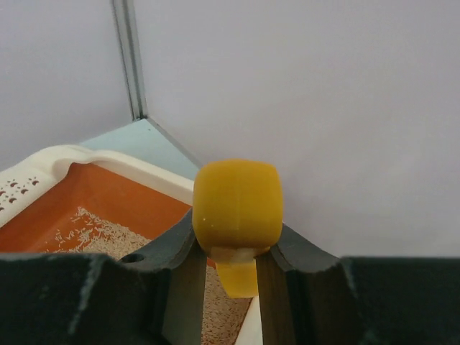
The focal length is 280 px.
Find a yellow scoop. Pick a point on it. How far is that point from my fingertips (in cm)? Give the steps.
Where the fingertips would meet: pixel (230, 206), depth ≈ 14.9 cm
Yellow scoop: pixel (237, 218), depth ≈ 8.2 cm
Ahead = object depth − fingertip depth = 8.2 − 14.9 = -6.7 cm
Right of the fingertips ≈ 0.2 cm
Down from the fingertips ≈ -0.4 cm
Distance = √(ahead² + right² + down²) = √((-6.7)² + 0.2² + (-0.4)²) = 6.7 cm
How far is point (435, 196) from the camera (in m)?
0.256
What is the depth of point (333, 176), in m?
0.334
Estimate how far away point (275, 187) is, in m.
0.087
